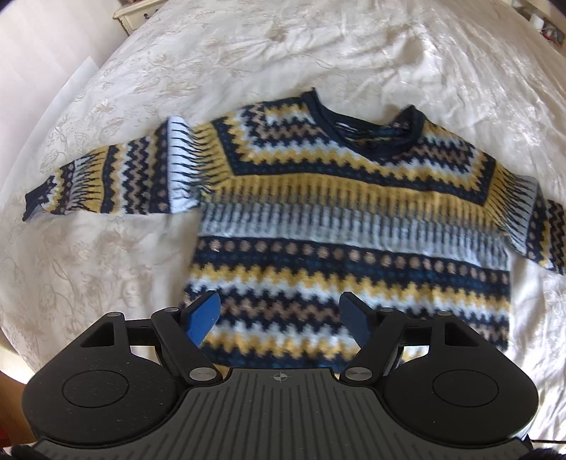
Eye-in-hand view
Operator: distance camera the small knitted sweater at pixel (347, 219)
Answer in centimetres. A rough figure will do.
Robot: 29 cm
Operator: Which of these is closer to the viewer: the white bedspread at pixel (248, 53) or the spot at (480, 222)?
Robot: The spot at (480, 222)
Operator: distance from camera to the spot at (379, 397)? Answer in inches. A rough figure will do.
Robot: 2 in
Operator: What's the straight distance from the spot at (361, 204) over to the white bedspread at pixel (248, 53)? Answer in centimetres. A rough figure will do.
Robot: 36 cm
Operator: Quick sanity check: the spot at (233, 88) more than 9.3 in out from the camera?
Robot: Yes
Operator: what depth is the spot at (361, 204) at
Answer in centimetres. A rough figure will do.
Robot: 29 cm
